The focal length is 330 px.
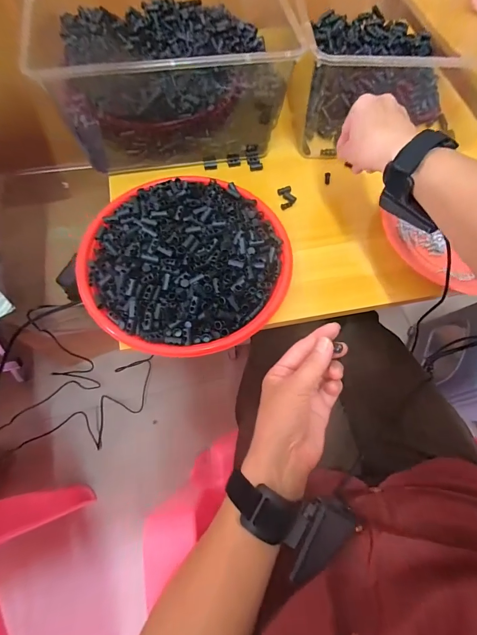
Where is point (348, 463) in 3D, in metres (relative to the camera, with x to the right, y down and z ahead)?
(0.137, 0.180, 0.409)

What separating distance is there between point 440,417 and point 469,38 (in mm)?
758

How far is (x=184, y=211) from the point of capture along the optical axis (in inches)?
15.30

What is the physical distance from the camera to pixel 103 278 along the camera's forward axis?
1.197 feet

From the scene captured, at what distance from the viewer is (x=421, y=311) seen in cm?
90.8

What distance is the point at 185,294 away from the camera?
14.04 inches

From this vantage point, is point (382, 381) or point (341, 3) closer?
point (382, 381)

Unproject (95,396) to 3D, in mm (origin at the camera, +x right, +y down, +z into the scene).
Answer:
(-355, 198, 822)

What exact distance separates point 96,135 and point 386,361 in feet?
1.59

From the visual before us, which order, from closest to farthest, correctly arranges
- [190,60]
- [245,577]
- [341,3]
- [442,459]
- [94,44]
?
[245,577] < [190,60] < [442,459] < [94,44] < [341,3]

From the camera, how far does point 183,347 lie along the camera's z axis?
343 millimetres

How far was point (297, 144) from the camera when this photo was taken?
0.50 meters

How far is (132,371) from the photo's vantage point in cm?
82.6

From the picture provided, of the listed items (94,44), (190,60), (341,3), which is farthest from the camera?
(341,3)

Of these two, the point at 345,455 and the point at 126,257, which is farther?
the point at 345,455

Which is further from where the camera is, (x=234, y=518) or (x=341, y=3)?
(x=341, y=3)

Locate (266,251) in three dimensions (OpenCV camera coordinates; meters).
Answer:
(0.032, -0.076, 0.381)

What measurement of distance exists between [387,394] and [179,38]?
0.58m

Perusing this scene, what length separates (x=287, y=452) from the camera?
26.7 centimetres

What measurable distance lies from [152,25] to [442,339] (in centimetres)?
87.5

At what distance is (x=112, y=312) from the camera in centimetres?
35.1

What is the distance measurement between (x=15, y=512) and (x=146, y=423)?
0.30 metres

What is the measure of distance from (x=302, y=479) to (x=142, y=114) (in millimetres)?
433
